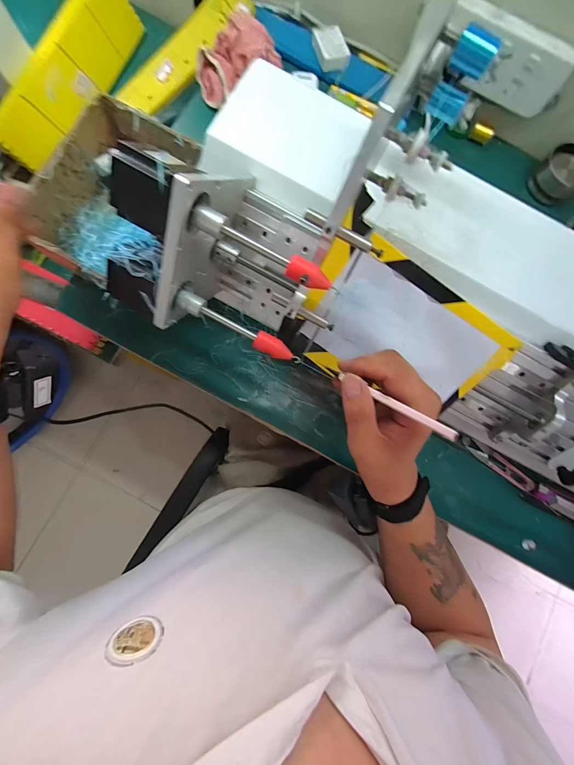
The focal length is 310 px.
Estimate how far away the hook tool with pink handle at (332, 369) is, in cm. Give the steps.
Edge pixels: (306, 353), (459, 434)
True size ≈ 15.1 cm
Size in pixels = √((459 - 306)² + (434 - 353)²) = 173 px
Distance from the camera = focal length · true size / size in pixels = 310 · 15.1 / 173 = 27.1 cm
